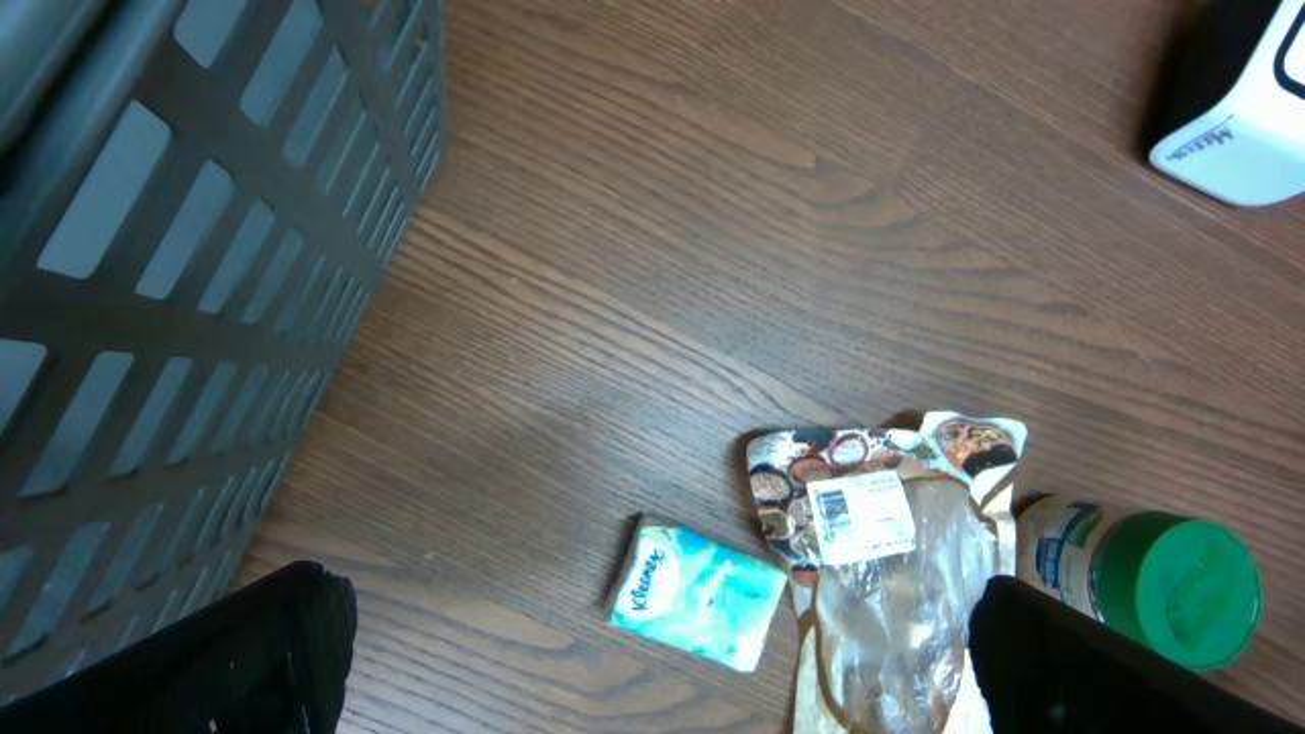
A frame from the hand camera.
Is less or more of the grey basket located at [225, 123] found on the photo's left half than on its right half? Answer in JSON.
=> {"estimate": "more"}
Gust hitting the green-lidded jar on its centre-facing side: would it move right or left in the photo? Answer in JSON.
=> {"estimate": "right"}
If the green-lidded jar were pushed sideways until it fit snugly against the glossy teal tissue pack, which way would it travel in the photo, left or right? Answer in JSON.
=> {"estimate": "left"}
